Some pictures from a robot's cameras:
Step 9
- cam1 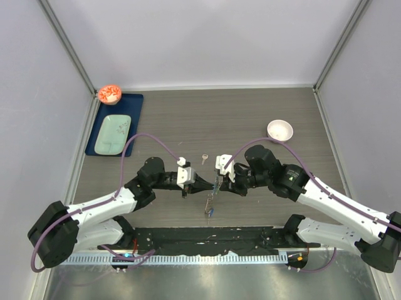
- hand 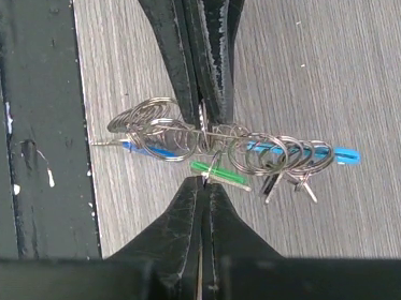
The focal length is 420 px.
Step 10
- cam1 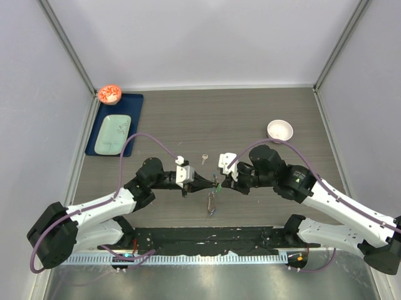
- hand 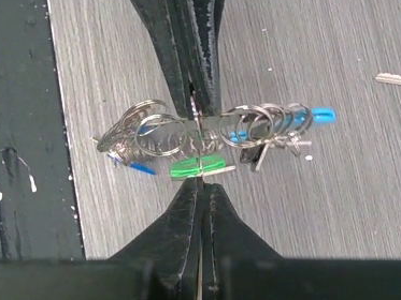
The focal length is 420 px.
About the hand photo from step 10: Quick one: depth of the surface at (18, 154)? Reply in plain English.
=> 33.4 cm, roughly.
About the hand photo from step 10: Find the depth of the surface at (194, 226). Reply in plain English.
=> Approximately 10.0 cm.
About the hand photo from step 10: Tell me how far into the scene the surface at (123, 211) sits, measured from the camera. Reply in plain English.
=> 33.4 cm, roughly.
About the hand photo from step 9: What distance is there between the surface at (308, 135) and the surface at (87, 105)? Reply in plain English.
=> 17.2 cm or so.
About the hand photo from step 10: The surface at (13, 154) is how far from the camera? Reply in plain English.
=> 33.4 cm from the camera.
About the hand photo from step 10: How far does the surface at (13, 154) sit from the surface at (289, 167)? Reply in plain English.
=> 22.0 cm
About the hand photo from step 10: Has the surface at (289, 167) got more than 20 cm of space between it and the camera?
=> yep
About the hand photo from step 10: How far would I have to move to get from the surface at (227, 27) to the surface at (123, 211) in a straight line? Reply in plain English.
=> ~17.4 cm
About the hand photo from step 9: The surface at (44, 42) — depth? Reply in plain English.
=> Close to 32.9 cm.
